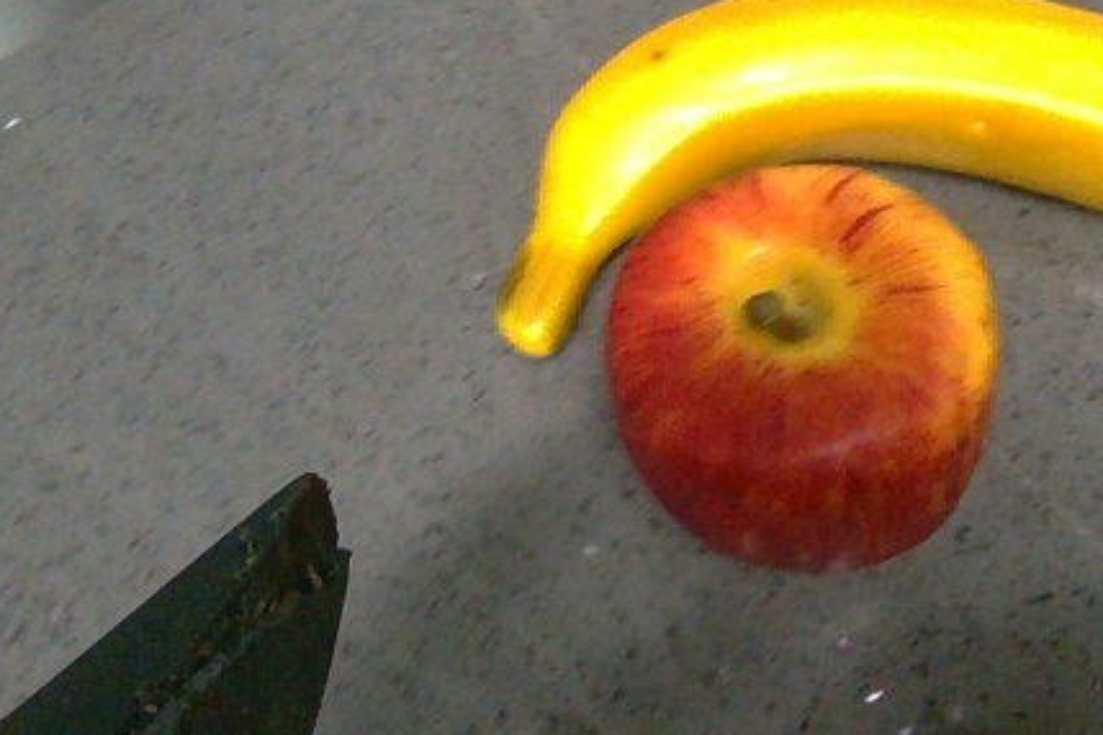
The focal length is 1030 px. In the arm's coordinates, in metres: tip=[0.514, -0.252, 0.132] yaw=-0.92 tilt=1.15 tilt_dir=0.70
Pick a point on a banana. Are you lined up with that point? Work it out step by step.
Banana: pixel (1099, 111)
Going straight down, the gripper lands at: (749, 724)
Gap right in the picture ~ 0.079 m
Gap up in the picture ~ 0.110 m
Picture right, in the arm's axes = (cos(yaw), sin(yaw)) = (cos(-0.92), sin(-0.92)) = (0.606, -0.796)
Picture up, in the arm's axes = (-sin(yaw), cos(yaw)) = (0.796, 0.606)
Move = gap right * picture right + gap up * picture up = 0.079 * (0.606, -0.796) + 0.110 * (0.796, 0.606) = (0.135, 0.004) m
New position = tip + move = (0.514, -0.252) + (0.135, 0.004) = (0.649, -0.248) m
Distance to move = sqrt(0.135**2 + 0.004**2) = 0.135 m
Lined up (within 0.02 m)? 0.135 >= 0.02, so no
